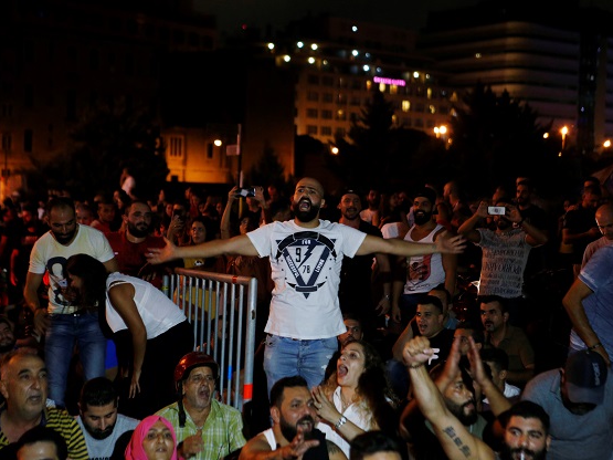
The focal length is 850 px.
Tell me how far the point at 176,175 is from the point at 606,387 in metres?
66.1

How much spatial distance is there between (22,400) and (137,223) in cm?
339

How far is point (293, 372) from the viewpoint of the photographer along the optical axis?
6801 mm

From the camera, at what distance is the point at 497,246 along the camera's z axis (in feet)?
31.1

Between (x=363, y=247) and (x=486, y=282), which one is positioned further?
(x=486, y=282)

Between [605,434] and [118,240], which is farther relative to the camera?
[118,240]

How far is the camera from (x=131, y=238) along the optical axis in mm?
9156

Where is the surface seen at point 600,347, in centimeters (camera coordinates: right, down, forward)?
(216, 86, 623)

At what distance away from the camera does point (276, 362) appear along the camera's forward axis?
22.3ft

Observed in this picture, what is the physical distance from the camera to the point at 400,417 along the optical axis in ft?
20.7

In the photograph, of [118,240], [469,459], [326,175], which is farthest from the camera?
[326,175]

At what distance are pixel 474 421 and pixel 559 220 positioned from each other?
7.37 metres

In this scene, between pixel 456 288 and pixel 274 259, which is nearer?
pixel 274 259

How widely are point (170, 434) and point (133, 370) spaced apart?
168cm

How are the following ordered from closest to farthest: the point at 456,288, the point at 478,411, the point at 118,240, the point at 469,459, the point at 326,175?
1. the point at 469,459
2. the point at 478,411
3. the point at 118,240
4. the point at 456,288
5. the point at 326,175

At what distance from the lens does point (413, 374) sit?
17.3 feet

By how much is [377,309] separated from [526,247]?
74.5 inches

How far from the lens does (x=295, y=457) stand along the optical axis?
5.14 meters

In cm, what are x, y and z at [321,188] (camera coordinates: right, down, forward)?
(12, -33, 672)

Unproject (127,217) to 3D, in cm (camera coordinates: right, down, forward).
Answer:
(-193, -14, 916)

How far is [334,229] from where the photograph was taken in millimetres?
6762

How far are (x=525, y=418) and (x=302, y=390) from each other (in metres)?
1.49

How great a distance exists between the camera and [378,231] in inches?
395
